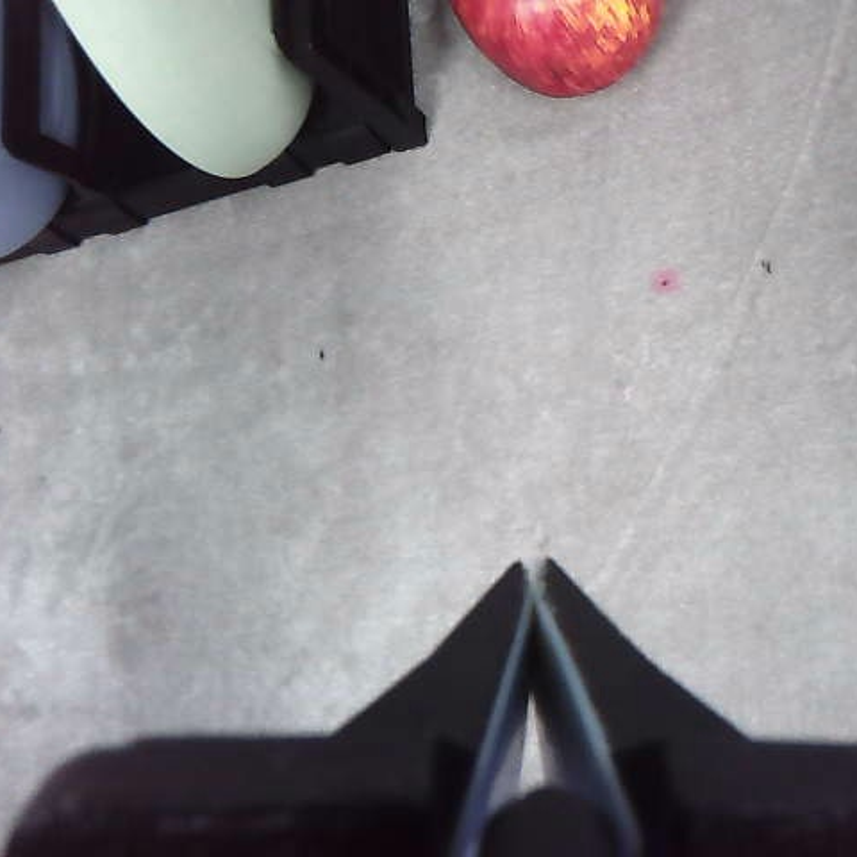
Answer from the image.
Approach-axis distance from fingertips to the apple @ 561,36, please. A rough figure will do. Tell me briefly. 19 cm ahead.
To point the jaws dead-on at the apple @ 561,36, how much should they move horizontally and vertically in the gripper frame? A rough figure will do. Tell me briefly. The move is 1 cm right and 10 cm up.
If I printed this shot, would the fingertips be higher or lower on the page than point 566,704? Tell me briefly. In the shot, the fingertips appear higher than point 566,704.
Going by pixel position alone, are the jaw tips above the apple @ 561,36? No.
